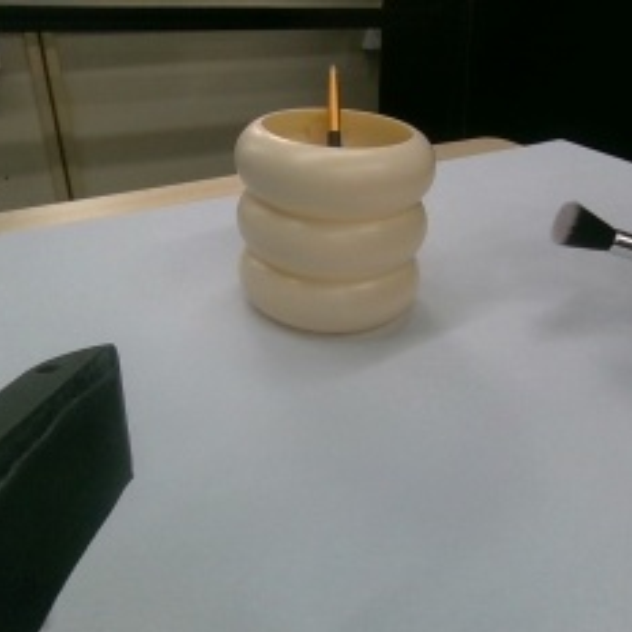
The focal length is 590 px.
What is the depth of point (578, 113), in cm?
124.3
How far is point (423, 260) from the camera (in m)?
0.403
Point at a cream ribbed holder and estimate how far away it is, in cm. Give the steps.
Pixel: (330, 213)
Edge pixels: (238, 220), (426, 220)
Size in pixels = 426 - 238 = 188 px
True size: about 9.6 cm
Depth = focal length * true size / size in pixels = 590 * 9.6 / 188 = 30.1 cm
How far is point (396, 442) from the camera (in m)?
0.251
